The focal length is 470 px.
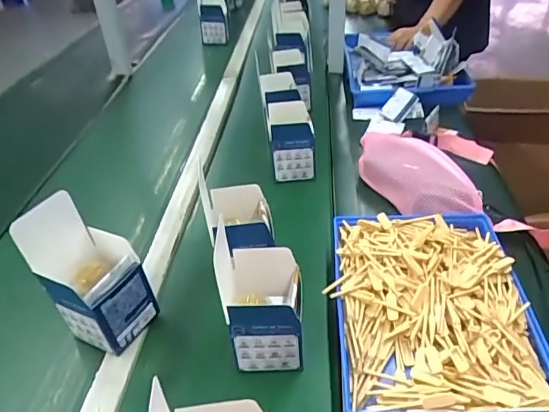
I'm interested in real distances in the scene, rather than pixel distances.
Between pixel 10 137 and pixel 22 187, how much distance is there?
0.476 feet

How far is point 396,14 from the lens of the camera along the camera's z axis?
1.597 metres

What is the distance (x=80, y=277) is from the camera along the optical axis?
583 millimetres

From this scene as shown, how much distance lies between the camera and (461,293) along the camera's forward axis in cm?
56.2

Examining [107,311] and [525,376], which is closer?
[525,376]

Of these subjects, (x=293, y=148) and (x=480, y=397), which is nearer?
(x=480, y=397)

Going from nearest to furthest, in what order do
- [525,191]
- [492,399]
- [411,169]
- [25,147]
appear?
[492,399], [411,169], [525,191], [25,147]

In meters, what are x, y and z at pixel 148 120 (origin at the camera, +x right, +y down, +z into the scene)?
(-0.379, -0.258, 1.446)

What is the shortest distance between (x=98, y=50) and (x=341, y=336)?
1.075m

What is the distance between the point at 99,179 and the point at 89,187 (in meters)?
0.038

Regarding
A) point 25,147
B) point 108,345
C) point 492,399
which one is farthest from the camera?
point 25,147

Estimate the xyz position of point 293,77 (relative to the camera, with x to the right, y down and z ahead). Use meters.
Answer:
(0.042, -0.277, 1.008)

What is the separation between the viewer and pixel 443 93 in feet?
3.424

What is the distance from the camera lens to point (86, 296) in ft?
1.804

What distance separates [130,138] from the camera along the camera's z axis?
1.447 meters

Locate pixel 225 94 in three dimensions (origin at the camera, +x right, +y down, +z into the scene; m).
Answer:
(-0.121, -0.276, 1.171)

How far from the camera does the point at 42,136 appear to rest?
1.338 m

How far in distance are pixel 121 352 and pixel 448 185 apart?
0.537 meters

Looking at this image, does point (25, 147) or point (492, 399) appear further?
point (25, 147)

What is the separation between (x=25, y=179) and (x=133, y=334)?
949 mm

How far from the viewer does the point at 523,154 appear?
1181 millimetres

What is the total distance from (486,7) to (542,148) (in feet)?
1.584

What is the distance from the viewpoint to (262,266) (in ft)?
1.871
